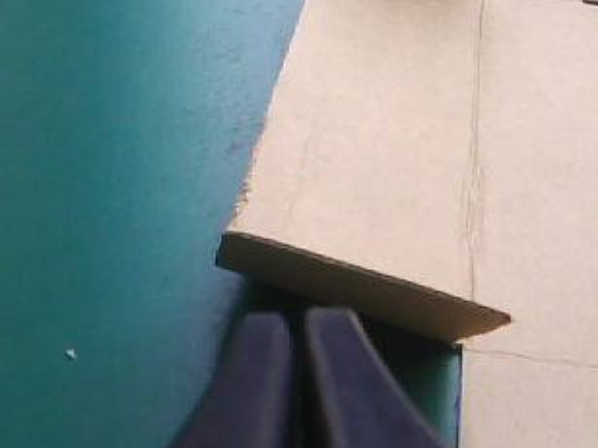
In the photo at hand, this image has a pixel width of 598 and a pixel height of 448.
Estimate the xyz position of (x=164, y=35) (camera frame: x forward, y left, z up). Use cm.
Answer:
(53.1, 7.6, 10.6)

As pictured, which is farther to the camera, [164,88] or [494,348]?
[164,88]

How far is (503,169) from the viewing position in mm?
448

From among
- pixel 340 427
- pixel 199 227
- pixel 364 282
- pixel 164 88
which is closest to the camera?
pixel 340 427

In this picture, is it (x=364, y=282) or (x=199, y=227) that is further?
(x=199, y=227)

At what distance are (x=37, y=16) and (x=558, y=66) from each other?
29.3cm

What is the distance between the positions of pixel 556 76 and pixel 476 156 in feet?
0.302

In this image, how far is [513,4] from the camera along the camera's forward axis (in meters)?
0.562

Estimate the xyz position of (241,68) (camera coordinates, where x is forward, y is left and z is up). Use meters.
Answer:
(0.508, 0.031, 0.083)

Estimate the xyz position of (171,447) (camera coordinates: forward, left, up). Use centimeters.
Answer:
(8.8, 1.1, -2.0)

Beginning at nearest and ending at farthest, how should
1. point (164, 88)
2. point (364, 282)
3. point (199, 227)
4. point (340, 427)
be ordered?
point (340, 427), point (364, 282), point (199, 227), point (164, 88)

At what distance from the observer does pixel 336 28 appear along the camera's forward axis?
0.442 meters

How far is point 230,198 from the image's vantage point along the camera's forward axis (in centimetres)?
42.9

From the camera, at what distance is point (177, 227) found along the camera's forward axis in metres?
0.415

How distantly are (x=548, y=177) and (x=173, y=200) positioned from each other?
17.2 cm

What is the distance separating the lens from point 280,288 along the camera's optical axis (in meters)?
0.387

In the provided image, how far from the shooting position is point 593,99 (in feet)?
1.612

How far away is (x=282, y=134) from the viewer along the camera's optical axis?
37.7cm

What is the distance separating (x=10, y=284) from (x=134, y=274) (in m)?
0.049

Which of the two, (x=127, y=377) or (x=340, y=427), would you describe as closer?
(x=340, y=427)

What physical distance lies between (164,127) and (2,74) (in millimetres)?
99

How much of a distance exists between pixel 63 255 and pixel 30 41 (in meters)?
0.174

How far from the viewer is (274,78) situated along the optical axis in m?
0.500
